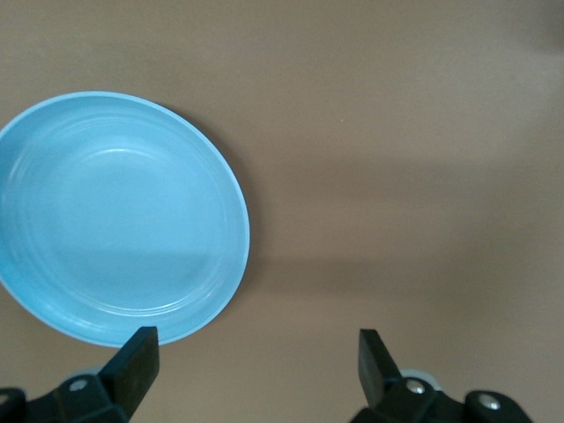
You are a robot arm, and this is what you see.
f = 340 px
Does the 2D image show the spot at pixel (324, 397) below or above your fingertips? below
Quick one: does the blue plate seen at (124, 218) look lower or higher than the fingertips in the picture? higher
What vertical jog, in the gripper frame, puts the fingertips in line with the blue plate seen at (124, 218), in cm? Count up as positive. +4.3
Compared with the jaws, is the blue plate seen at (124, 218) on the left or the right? left
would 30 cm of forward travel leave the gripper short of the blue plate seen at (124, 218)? no
